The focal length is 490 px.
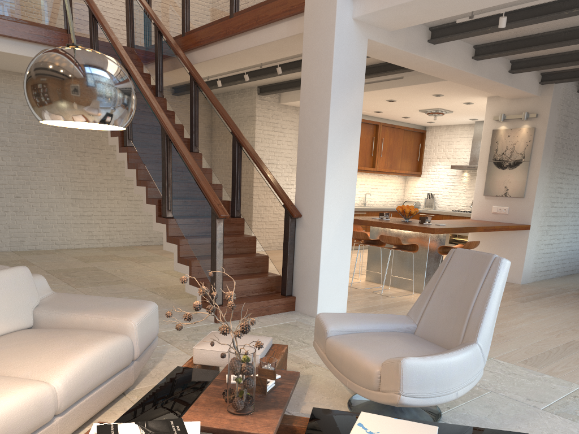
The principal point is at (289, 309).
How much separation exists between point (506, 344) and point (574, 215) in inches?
202

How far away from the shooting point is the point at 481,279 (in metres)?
2.95

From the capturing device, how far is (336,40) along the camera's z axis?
4.52 m

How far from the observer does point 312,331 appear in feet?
15.4

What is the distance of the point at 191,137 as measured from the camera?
21.1ft

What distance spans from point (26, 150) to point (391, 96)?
20.1ft

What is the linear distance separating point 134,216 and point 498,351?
7.52 meters

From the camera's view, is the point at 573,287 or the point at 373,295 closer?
the point at 373,295

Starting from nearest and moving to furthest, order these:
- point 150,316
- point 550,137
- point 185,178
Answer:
1. point 150,316
2. point 185,178
3. point 550,137

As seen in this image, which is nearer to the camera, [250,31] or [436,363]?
[436,363]

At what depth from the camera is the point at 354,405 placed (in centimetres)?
310

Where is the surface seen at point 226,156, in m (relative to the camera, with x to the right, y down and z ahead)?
(-0.76, -1.84, 5.95)

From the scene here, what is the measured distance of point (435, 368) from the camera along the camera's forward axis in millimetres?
2515

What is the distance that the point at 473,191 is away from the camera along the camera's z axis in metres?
11.0

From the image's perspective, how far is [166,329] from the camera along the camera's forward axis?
14.8 feet

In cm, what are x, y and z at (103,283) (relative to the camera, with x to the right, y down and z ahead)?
(-238, -32, 629)

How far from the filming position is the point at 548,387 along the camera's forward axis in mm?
3587

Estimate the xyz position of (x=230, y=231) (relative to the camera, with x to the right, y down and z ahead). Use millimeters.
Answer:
(-699, -909, 5829)

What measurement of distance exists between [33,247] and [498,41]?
7.74m

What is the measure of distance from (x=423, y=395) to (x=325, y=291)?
2.73 metres

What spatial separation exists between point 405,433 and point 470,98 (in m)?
7.51

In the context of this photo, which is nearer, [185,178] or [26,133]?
[185,178]

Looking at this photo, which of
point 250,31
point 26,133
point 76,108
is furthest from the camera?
point 26,133
